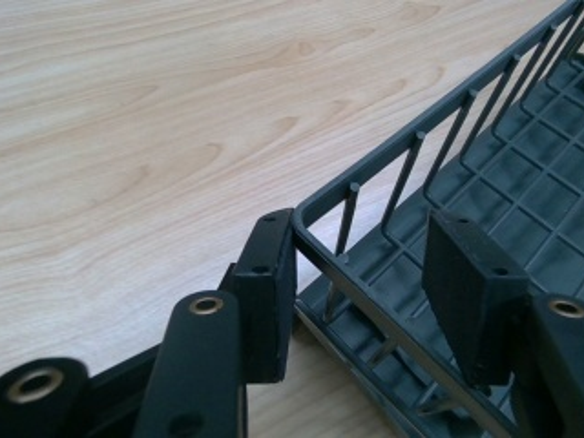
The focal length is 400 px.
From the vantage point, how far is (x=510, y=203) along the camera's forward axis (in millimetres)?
196

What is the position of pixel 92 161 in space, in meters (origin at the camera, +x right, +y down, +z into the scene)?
(-0.110, -0.032, 0.226)

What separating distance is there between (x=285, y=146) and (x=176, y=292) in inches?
4.04

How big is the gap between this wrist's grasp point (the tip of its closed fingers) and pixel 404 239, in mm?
78

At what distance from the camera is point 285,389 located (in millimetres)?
169

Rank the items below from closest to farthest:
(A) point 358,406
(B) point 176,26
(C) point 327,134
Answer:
(A) point 358,406 < (C) point 327,134 < (B) point 176,26

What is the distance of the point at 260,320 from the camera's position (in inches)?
2.93

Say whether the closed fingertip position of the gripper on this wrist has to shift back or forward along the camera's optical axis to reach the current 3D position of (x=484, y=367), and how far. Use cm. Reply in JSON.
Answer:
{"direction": "back", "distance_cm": 3.9}

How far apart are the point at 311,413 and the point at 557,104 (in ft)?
0.730

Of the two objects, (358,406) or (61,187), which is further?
(61,187)

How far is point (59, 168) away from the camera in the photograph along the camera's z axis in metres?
0.223

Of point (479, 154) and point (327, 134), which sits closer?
point (479, 154)

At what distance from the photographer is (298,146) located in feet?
0.770

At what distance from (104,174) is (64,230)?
0.121 feet

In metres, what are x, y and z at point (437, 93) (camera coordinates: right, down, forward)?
(0.098, -0.085, 0.260)

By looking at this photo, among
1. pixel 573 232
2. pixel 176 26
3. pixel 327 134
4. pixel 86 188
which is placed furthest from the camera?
pixel 176 26

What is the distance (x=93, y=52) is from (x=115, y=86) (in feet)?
0.126

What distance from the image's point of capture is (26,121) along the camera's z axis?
9.45 inches

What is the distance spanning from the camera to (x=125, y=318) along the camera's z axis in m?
0.183

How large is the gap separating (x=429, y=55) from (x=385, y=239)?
0.173 meters

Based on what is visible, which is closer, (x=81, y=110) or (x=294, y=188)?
(x=294, y=188)

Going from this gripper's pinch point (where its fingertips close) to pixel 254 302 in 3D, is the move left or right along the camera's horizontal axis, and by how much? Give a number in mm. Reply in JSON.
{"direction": "left", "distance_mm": 26}

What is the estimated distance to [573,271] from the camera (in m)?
0.182

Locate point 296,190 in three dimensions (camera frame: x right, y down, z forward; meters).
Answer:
(0.003, -0.016, 0.219)

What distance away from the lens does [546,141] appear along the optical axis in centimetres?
21.5

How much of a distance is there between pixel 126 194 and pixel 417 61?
21.2 cm

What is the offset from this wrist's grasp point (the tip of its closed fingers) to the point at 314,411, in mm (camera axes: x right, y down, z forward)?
(-9, 74, 54)
